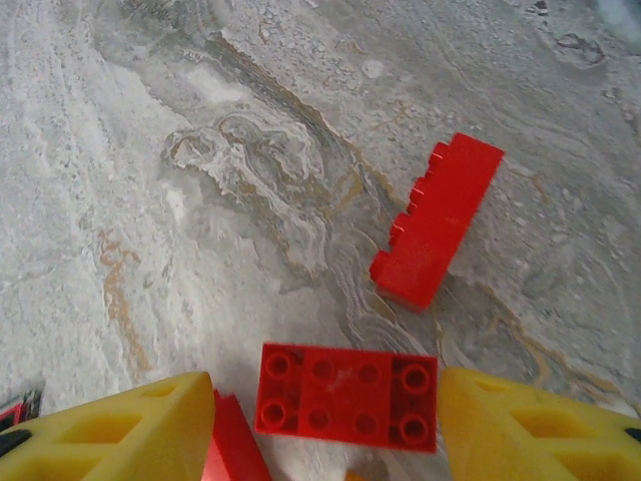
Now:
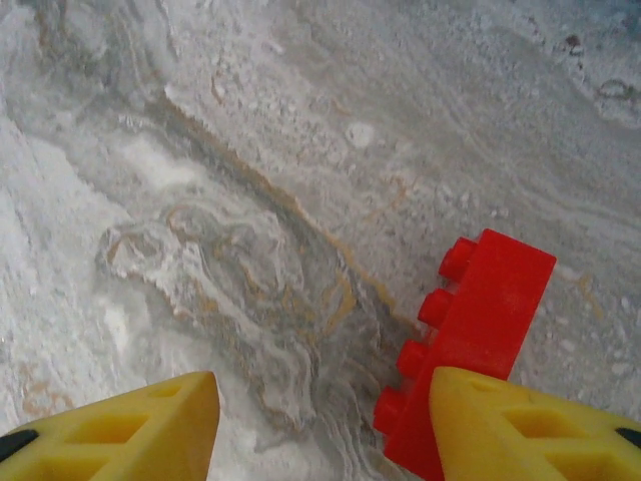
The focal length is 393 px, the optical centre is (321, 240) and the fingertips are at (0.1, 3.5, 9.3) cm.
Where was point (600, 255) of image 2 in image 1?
[550, 159]
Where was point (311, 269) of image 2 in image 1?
[330, 163]
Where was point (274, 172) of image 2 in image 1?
[305, 94]
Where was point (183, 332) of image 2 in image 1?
[228, 207]
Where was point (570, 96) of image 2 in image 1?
[536, 45]
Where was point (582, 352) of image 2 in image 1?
[531, 226]
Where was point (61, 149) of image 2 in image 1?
[137, 74]
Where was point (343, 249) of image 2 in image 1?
[355, 150]
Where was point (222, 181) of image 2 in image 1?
[264, 100]
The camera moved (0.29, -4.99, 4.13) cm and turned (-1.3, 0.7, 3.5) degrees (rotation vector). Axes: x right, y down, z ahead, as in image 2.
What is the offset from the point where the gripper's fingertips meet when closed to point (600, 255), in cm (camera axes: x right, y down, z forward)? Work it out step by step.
Match in image 1: (550, 159)
Lens distortion: small
Corrected for the turn = (550, 159) rotated by (1.3, -0.7, -3.5) degrees = (539, 137)
Shift in y = 137 - 255 = -118 px
Pixels from centre = 137 - 240 = -103 px
Depth = (focal length * move down - pixels from centre * move ahead) / shift = (393 * (-4.99) - (-103) * 4.13) / (-118) = (-1961.07 - (-425.39)) / (-118) = -1535.68 / (-118) = 13.0 cm
Right of the camera = (x - centre x) * depth / focal length = (600 - 321) * 13.0 / 393 = 9.2 cm
Down from the camera = (y - centre y) * depth / focal length = (255 - 240) * 13.0 / 393 = 0.5 cm
From the fingertips = (right, down, depth) - fingertips = (9.2, 0.5, 13.0) - (0.1, 3.5, 9.3) = (9.1, -3.0, 3.7) cm
Would closing now pinch that exact spot? no
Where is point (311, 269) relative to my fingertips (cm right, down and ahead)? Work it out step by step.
Match in image 1: (330, 163)
Lens distortion: small
Corrected for the turn = (330, 163) rotated by (1.3, -0.7, -3.5) degrees = (320, 153)
Shift in y = 153 - 269 = -116 px
Pixels from centre = 153 - 240 = -87 px
Depth = (focal length * move down - pixels from centre * move ahead) / shift = (393 * (-4.99) - (-87) * 4.13) / (-116) = (-1961.07 - (-359.31)) / (-116) = -1601.76 / (-116) = 13.8 cm
Right of the camera = (x - centre x) * depth / focal length = (311 - 321) * 13.8 / 393 = -0.4 cm
Down from the camera = (y - centre y) * depth / focal length = (269 - 240) * 13.8 / 393 = 1.0 cm
From the fingertips = (right, down, depth) - fingertips = (-0.4, 1.0, 13.8) - (0.1, 3.5, 9.3) = (-0.5, -2.5, 4.5) cm
Would closing now pinch that exact spot? no
